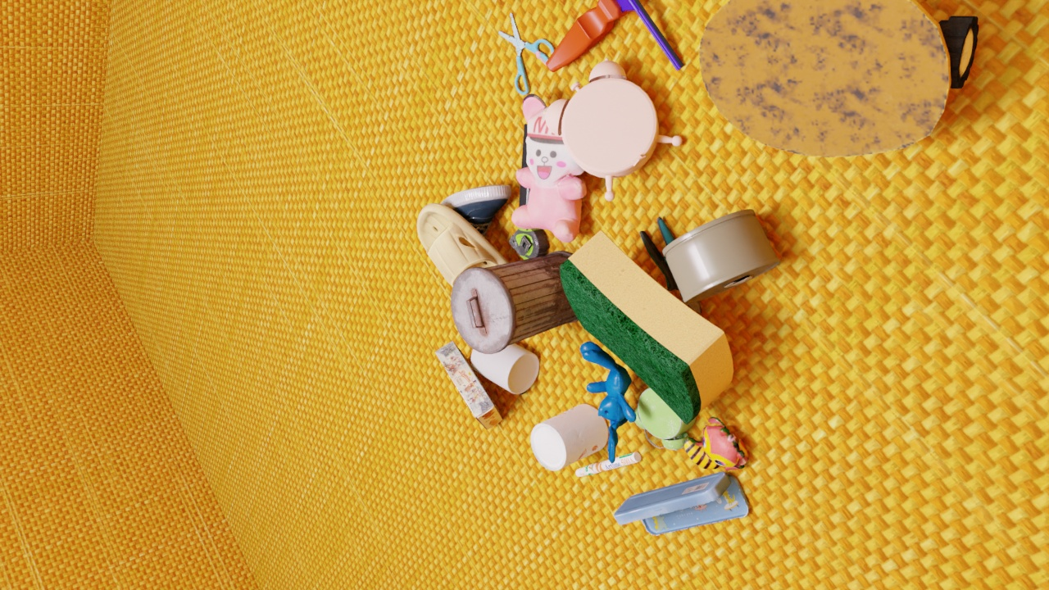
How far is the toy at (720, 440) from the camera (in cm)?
106.1
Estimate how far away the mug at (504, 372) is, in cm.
134.5
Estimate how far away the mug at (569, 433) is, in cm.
123.2
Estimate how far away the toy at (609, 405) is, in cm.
113.8
